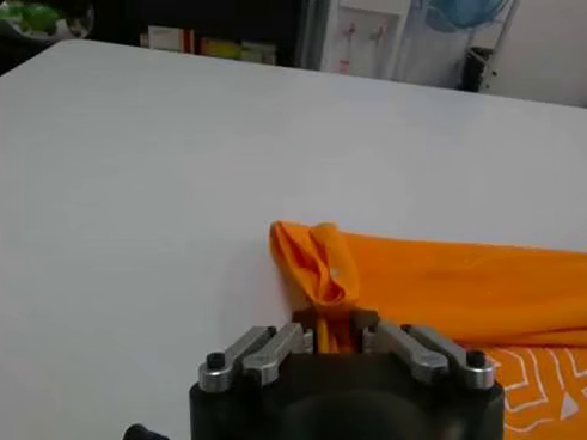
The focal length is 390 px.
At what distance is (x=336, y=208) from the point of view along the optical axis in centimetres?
32.4

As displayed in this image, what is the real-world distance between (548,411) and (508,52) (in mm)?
2096

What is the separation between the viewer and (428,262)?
0.274 meters

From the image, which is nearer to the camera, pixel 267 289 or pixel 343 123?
pixel 267 289

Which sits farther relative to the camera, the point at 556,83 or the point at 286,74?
the point at 556,83

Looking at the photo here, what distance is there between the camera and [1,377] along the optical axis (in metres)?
0.183

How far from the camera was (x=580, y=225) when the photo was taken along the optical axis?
0.354m

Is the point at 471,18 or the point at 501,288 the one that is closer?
the point at 501,288

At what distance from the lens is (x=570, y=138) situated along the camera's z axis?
547 mm

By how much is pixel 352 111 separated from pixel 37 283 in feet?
1.302

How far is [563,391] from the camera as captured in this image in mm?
230

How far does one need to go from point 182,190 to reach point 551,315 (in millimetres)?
283

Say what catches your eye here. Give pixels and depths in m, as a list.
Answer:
- white table [108,179]: 0.316 m

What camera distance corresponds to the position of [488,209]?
354 mm

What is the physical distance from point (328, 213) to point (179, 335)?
15.4 cm

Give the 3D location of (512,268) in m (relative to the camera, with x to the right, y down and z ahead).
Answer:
(0.159, 0.035, 0.275)

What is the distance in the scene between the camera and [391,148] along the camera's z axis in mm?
432

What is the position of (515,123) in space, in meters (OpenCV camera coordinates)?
(0.328, -0.142, 0.561)
